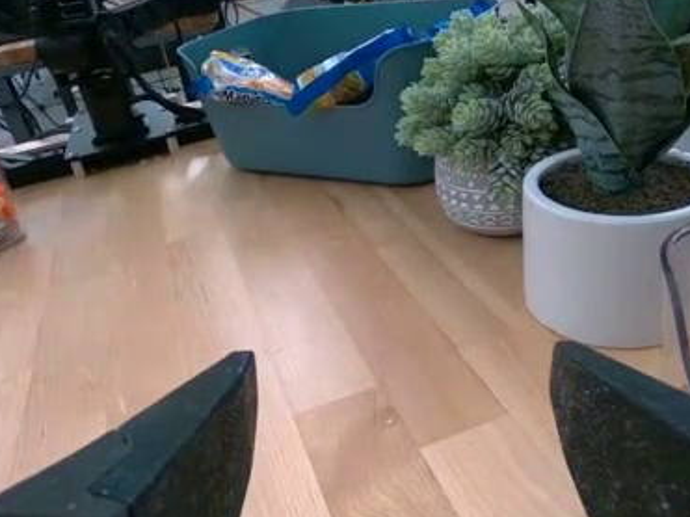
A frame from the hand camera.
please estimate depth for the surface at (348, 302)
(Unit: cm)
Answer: 37.7 cm
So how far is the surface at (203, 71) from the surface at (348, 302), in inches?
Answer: 11.1 in
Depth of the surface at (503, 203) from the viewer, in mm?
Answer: 392 mm
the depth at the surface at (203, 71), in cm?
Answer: 53.9 cm
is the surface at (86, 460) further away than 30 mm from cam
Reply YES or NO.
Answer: YES
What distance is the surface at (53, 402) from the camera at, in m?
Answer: 0.335 m
